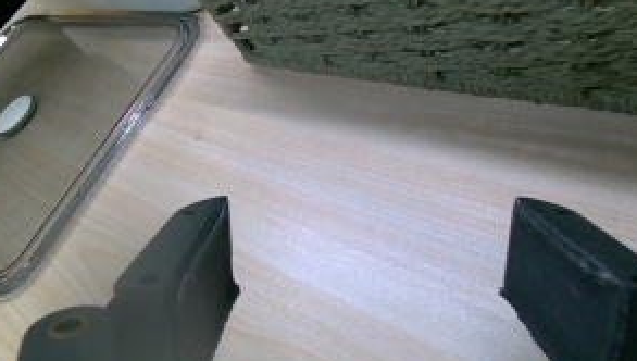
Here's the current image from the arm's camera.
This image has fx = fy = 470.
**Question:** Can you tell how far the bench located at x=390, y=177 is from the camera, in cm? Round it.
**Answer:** 18 cm

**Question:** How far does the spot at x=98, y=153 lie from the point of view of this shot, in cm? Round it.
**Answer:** 28 cm

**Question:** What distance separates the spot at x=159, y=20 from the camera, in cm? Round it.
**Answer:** 33 cm

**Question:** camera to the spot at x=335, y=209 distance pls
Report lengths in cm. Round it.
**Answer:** 18 cm

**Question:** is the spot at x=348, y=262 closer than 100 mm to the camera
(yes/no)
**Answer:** No

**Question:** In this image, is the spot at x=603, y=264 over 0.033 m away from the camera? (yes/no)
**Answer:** Yes

